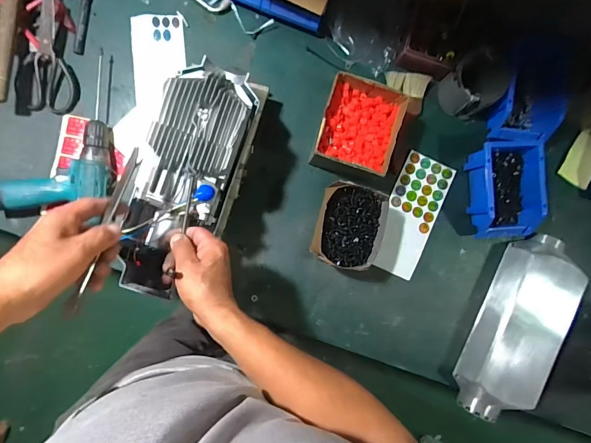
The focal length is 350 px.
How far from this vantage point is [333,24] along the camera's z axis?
66.4 cm

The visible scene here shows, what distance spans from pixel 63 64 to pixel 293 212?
1.671 ft

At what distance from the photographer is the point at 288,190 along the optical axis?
0.682 metres

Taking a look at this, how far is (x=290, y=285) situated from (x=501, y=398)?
44.5 cm

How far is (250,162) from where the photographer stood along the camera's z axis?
0.673 metres

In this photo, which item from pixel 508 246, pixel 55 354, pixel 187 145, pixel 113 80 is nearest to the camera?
pixel 187 145

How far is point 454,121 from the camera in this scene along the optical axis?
2.403 feet

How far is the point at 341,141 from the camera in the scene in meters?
0.637

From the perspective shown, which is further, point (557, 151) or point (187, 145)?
point (557, 151)

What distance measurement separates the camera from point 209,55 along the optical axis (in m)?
0.683

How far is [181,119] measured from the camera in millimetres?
494

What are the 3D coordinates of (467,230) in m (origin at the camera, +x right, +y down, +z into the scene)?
(0.352, 0.018, 0.715)

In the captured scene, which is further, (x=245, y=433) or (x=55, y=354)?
(x=55, y=354)

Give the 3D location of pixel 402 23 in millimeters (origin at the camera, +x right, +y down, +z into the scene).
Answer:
(212, -394, 692)

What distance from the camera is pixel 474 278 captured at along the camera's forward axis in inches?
28.72

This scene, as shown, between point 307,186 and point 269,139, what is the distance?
0.117 metres

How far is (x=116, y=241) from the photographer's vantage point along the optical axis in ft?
1.246

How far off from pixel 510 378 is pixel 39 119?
3.368ft

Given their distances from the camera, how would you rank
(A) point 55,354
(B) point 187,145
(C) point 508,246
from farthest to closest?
(A) point 55,354 > (C) point 508,246 > (B) point 187,145

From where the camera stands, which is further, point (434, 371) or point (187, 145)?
point (434, 371)

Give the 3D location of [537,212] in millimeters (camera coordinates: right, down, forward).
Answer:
(469, -18, 674)

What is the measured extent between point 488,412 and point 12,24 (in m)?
1.118

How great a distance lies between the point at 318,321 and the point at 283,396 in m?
0.307
